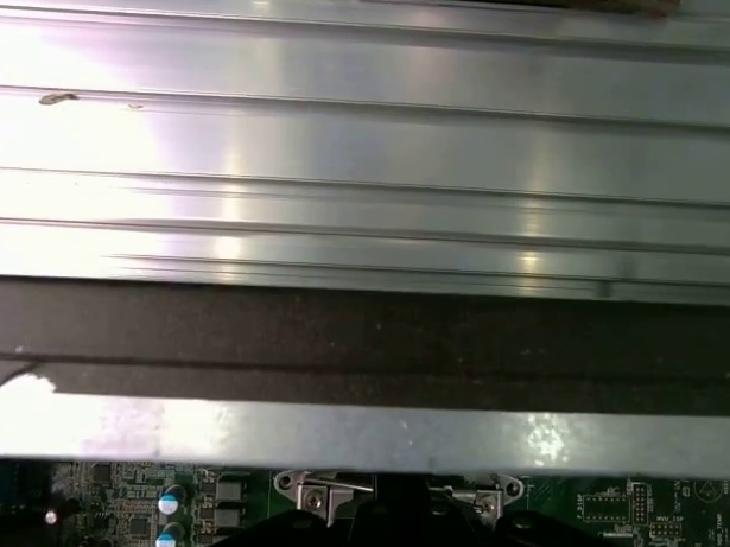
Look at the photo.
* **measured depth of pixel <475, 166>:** 23 centimetres.
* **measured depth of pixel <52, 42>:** 23 centimetres.
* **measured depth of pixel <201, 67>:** 23 centimetres.
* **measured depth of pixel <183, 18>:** 23 centimetres.
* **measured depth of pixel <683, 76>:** 23 centimetres.
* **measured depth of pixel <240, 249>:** 24 centimetres.
